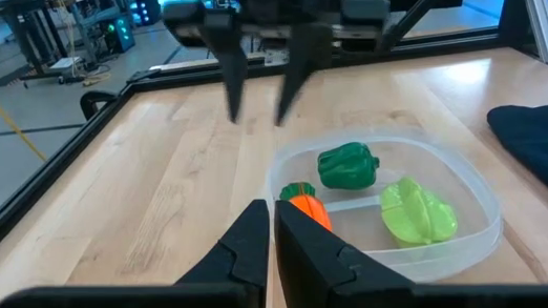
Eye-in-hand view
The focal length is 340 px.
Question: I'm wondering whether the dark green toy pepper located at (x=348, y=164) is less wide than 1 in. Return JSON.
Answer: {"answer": false}

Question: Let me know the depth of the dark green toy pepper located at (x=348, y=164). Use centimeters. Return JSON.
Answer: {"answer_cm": 33.1}

